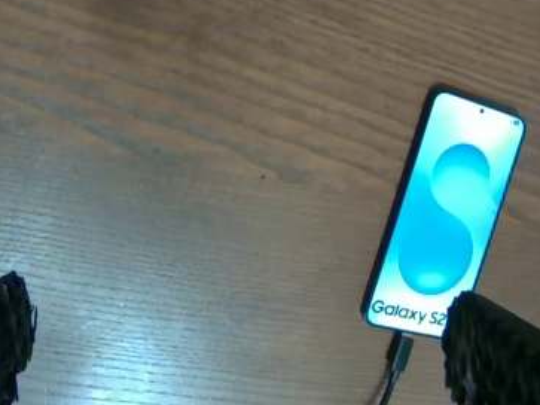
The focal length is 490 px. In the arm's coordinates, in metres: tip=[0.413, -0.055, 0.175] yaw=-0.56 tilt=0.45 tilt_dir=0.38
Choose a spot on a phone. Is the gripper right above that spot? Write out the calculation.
Phone: at (470, 130)
Where the gripper would land: (146, 181)
Offset right in the image ~ 0.204 m
Offset up in the image ~ 0.028 m
Image right, in the arm's axes = (cos(yaw), sin(yaw)) = (cos(-0.56), sin(-0.56)) = (0.847, -0.531)
Image up, in the arm's axes = (-sin(yaw), cos(yaw)) = (0.531, 0.847)
Move = offset right * image right + offset up * image up = 0.204 * (0.847, -0.531) + 0.028 * (0.531, 0.847) = (0.188, -0.085) m
New position = tip + move = (0.413, -0.055) + (0.188, -0.085) = (0.601, -0.140) m
Length of the move = sqrt(0.188**2 + (-0.085)**2) = 0.206 m
Lined up (within 0.02 m)? 0.206 >= 0.02, so no
